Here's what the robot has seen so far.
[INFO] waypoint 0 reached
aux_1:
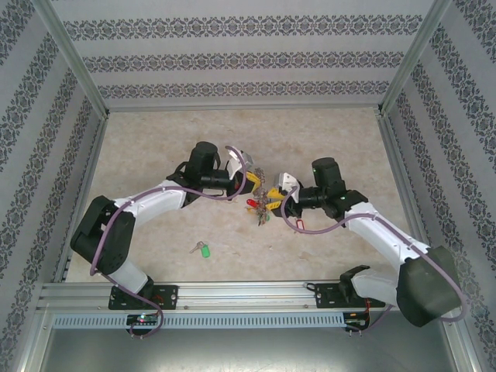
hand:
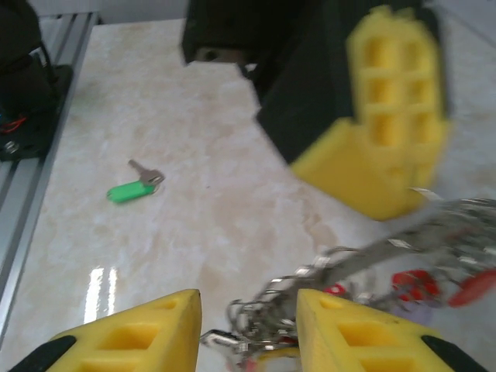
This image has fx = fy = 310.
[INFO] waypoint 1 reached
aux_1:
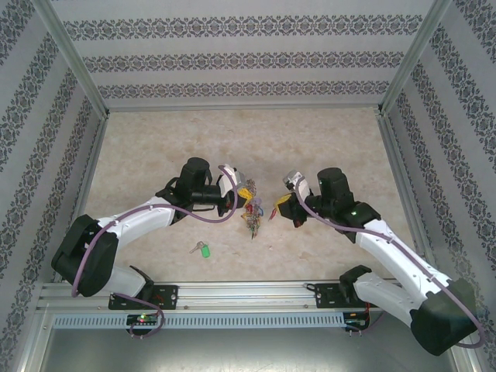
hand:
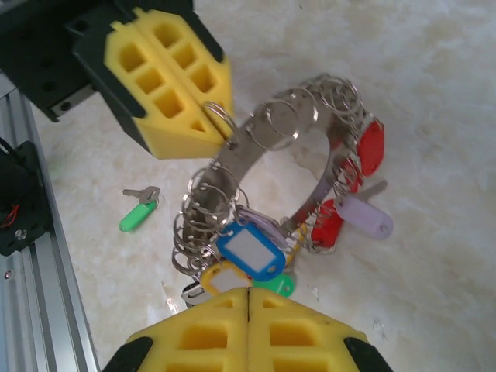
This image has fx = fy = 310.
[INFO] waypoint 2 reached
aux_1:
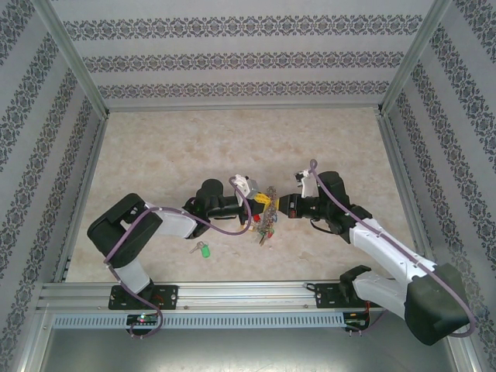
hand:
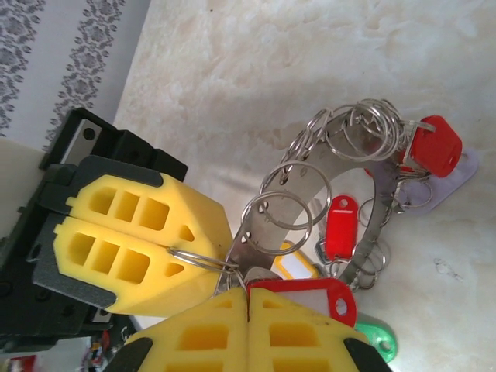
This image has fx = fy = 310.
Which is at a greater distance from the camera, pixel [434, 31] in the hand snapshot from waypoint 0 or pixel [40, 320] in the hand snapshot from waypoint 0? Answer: pixel [40, 320] in the hand snapshot from waypoint 0
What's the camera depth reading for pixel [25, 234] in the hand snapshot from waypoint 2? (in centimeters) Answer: 12.1
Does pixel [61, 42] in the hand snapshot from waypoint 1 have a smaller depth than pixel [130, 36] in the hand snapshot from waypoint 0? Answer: Yes
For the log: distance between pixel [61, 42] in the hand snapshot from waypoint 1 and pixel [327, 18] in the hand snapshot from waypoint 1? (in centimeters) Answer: 38.6
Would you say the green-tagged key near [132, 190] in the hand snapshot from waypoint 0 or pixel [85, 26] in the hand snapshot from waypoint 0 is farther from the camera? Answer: pixel [85, 26] in the hand snapshot from waypoint 0
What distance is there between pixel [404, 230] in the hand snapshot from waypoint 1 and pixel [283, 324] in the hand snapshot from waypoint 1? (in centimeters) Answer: 21.7
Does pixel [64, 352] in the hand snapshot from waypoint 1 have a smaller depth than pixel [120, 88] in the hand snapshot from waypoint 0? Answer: Yes
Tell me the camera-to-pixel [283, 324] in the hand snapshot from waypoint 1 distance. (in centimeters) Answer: 7.0
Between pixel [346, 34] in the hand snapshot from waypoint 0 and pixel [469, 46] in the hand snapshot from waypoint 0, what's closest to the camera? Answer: pixel [346, 34] in the hand snapshot from waypoint 0
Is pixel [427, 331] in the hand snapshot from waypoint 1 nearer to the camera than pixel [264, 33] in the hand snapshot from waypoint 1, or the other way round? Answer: pixel [427, 331] in the hand snapshot from waypoint 1
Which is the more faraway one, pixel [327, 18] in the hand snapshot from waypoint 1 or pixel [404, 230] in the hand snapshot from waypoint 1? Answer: pixel [327, 18] in the hand snapshot from waypoint 1
